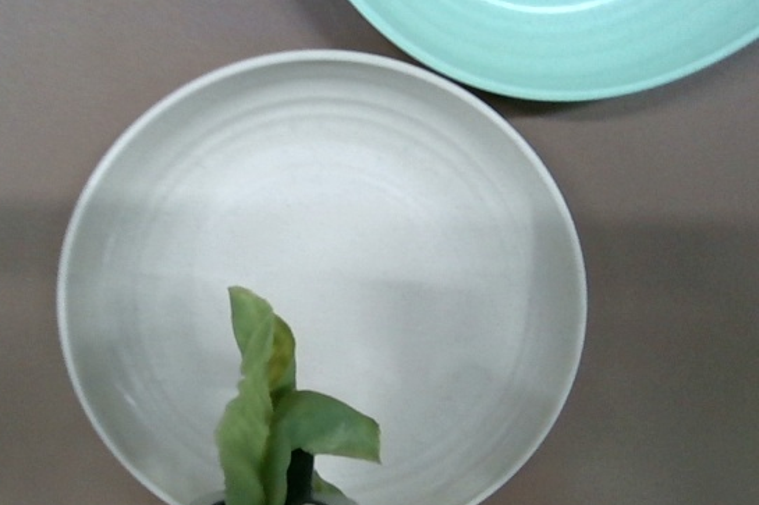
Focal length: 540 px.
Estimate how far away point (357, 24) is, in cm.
19.1
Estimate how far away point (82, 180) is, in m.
0.212
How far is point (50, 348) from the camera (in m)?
0.237
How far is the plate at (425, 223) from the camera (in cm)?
19.9
